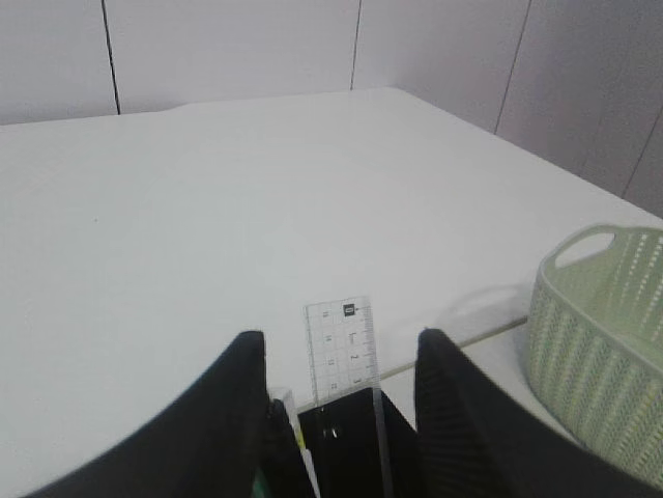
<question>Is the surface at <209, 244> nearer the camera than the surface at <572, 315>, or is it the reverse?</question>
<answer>The surface at <572, 315></answer>
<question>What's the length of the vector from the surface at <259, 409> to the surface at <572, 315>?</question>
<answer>~23.8 cm</answer>
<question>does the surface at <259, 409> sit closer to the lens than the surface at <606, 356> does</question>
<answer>Yep</answer>
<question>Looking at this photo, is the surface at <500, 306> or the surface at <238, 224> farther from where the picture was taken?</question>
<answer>The surface at <238, 224></answer>
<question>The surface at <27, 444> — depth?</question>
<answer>~29.5 cm</answer>
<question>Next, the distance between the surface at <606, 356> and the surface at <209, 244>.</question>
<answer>~33.5 cm</answer>
